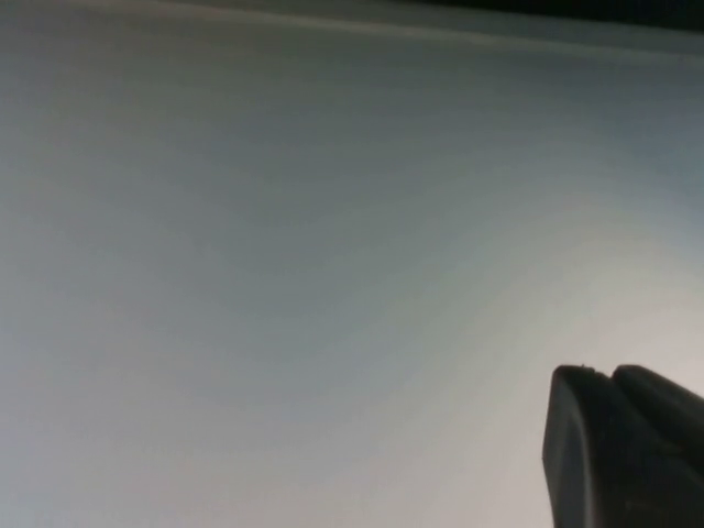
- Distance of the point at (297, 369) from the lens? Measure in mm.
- Roughly 442 millimeters from the viewpoint.
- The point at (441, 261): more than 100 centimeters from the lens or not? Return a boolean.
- False
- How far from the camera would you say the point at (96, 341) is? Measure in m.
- Roughly 0.45 meters from the viewpoint.
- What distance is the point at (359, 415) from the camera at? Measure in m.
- I'd estimate 0.43 meters.
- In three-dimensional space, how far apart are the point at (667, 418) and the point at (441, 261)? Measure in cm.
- My estimate is 39 centimeters.
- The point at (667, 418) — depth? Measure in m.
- 0.10 meters.
